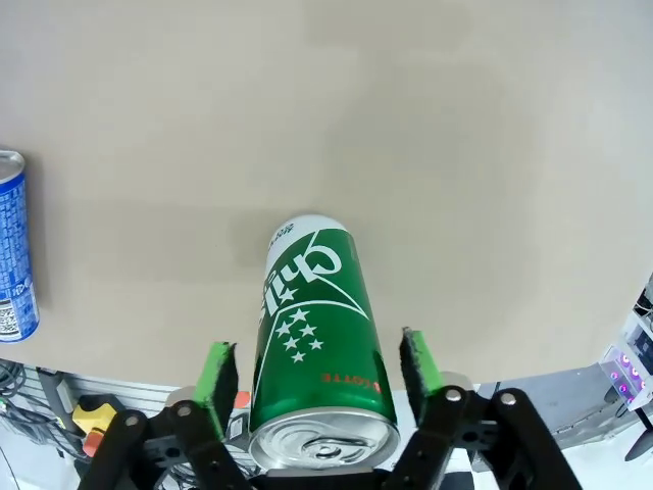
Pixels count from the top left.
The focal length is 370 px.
Quick one: depth of the spot at (112, 208) in cm? Just the number. 20.2
Quick one: depth of the spot at (272, 123) in cm? Just the number. 18.6
Quick one: depth of the spot at (206, 464) in cm? Just the number. 7.5
Quick one: depth of the spot at (500, 253) in cm? Just the number. 24.0
Quick one: depth of the spot at (348, 321) in cm? Just the number. 13.9
